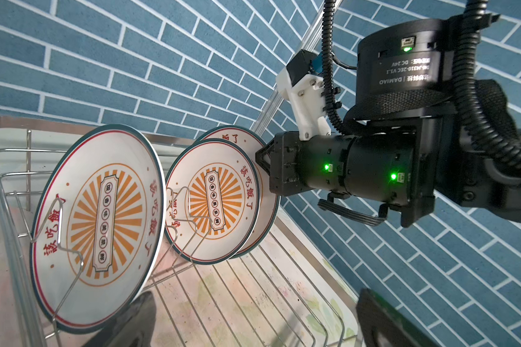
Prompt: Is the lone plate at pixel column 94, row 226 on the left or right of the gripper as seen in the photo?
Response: left

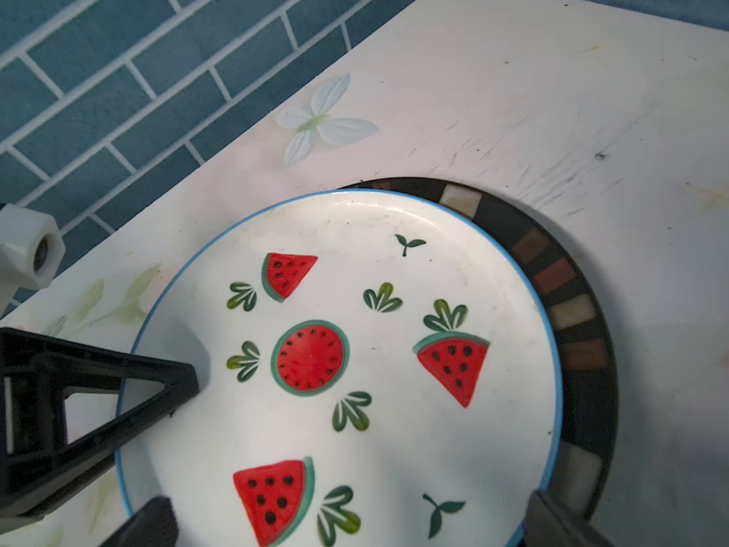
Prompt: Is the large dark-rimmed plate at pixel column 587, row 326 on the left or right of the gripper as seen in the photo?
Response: right

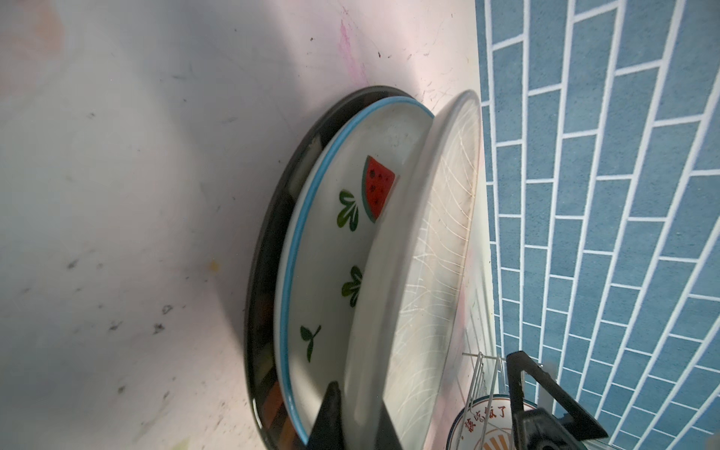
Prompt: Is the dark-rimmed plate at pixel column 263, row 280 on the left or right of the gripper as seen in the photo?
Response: left

